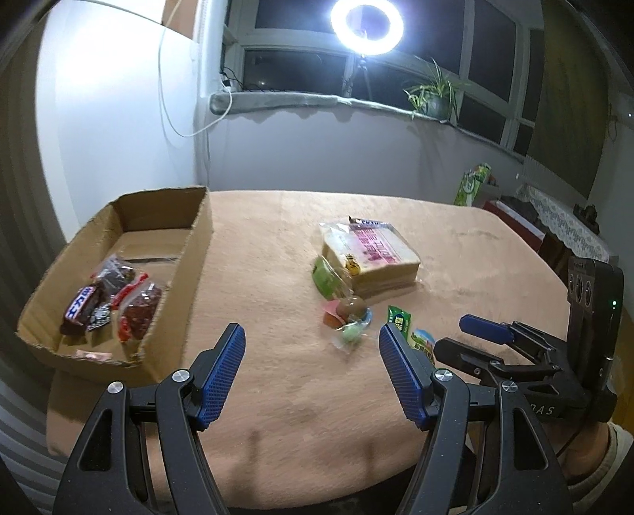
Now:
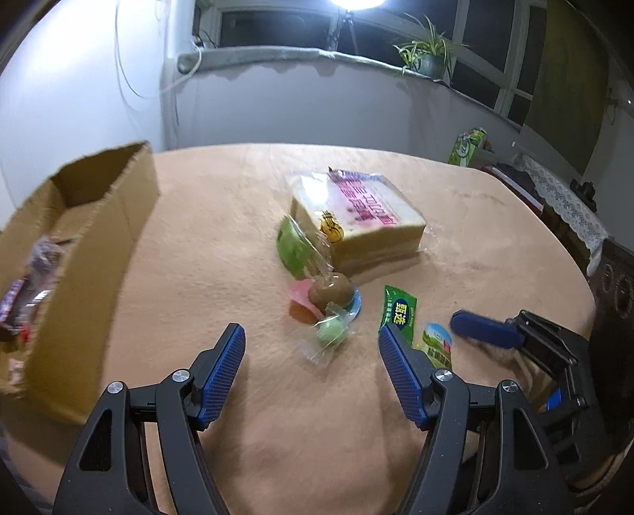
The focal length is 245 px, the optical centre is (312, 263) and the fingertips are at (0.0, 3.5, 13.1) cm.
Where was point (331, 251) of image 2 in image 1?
[352, 281]
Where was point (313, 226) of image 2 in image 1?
[340, 264]
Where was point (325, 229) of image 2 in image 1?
[348, 267]
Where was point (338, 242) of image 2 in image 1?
[356, 275]
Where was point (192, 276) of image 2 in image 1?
[253, 295]
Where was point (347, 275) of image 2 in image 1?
[363, 298]
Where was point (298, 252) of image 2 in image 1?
[329, 281]
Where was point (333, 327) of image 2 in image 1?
[353, 329]
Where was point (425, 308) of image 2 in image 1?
[417, 321]
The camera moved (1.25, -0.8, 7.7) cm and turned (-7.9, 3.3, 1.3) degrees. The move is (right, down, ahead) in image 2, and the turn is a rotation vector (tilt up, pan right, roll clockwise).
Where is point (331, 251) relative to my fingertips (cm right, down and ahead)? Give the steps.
In image 1: (352, 281)
Lens distortion: small
Corrected for the turn = (352, 281) rotated by (7.9, -3.3, -1.3) degrees = (338, 246)
Parallax in x = 338 − 331 = 7 px, too small to triangulate
Depth by eye ≈ 15.3 cm
Right of the camera = (x − centre x) × depth ÷ focal length = (331 − 312) × 15.3 ÷ 245 = 1.2 cm
Down from the camera = (y − centre y) × depth ÷ focal length = (251 − 263) × 15.3 ÷ 245 = -0.7 cm
From the fingertips = (right, down, depth) − fingertips = (1.2, -0.7, 15.3) − (0.0, 3.5, 13.1) = (1.2, -4.2, 2.2) cm
Between the fingers? no
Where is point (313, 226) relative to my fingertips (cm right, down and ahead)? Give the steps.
In image 1: (340, 264)
Lens distortion: small
Corrected for the turn = (340, 264) rotated by (7.9, -3.3, -1.3) degrees = (326, 230)
Parallax in x = 326 − 313 = 13 px
Pixels from centre = 326 − 312 = 14 px
Depth = (focal length × move right − pixels from centre × move ahead) ÷ parallax = (245 × 1.25 − 14 × 7.7) ÷ 13 = (306.25 − 107.8) ÷ 13 = 198.45 ÷ 13 = 15.3 cm
Right of the camera = (x − centre x) × depth ÷ focal length = (313 − 312) × 15.3 ÷ 245 = 0.1 cm
Down from the camera = (y − centre y) × depth ÷ focal length = (226 − 263) × 15.3 ÷ 245 = -2.3 cm
From the fingertips = (right, down, depth) − fingertips = (0.1, -2.3, 15.3) − (0.0, 3.5, 13.1) = (0.1, -5.8, 2.2) cm
Between the fingers? no
